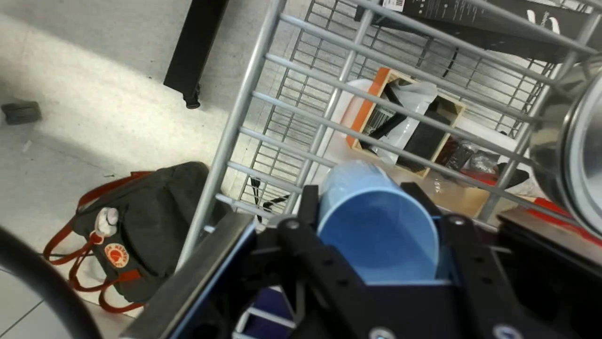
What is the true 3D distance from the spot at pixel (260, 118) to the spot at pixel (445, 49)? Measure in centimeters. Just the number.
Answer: 45.6
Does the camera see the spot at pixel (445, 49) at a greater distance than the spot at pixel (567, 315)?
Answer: yes
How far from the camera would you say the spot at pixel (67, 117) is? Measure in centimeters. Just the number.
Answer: 83.3
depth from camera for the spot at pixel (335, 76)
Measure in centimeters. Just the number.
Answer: 79.6
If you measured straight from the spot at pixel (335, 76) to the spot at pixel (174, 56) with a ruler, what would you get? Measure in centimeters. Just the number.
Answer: 35.5
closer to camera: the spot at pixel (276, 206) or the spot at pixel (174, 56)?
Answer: spot at pixel (174, 56)
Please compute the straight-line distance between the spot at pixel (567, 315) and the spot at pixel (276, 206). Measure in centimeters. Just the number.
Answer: 81.8
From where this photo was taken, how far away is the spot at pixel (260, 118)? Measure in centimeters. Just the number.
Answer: 84.3
